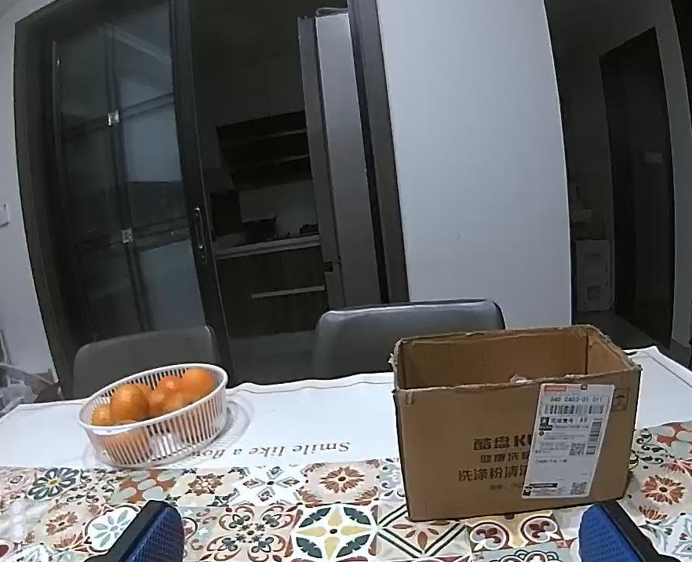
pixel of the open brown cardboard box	(511, 419)
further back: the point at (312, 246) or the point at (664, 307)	The point at (312, 246)
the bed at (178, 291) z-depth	Not in this picture
